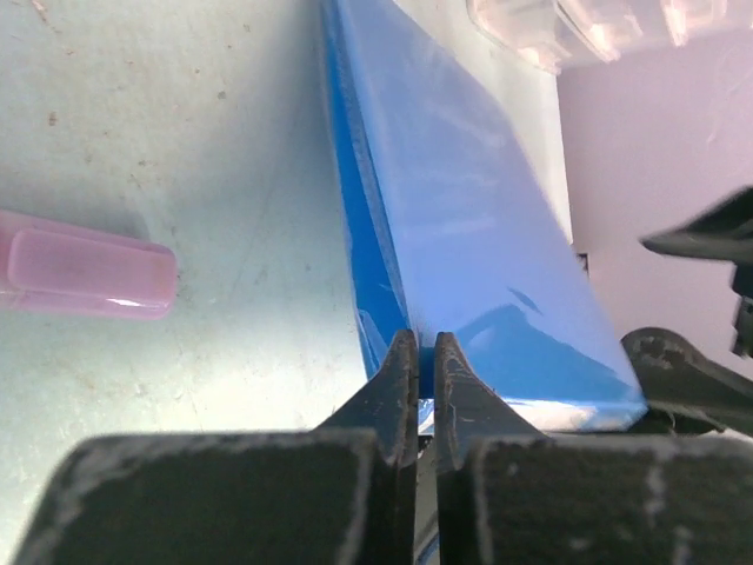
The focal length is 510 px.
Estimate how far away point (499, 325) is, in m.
0.194
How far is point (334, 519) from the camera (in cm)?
3.1
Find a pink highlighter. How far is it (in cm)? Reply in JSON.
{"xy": [21, 261], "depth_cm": 11.7}
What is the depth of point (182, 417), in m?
0.170
